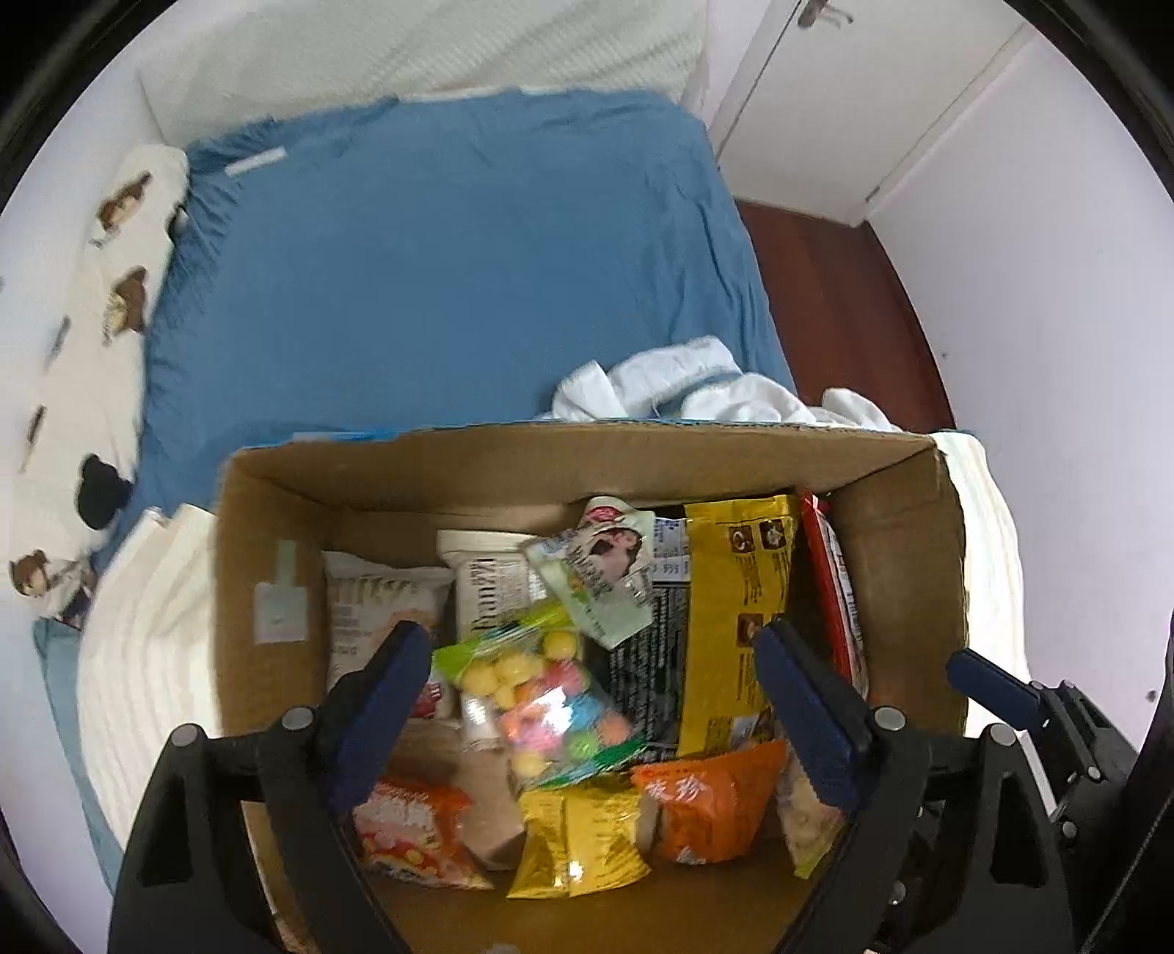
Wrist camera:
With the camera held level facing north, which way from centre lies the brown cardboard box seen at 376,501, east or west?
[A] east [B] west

[B]

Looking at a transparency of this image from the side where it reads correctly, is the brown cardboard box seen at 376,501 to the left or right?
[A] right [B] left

[B]

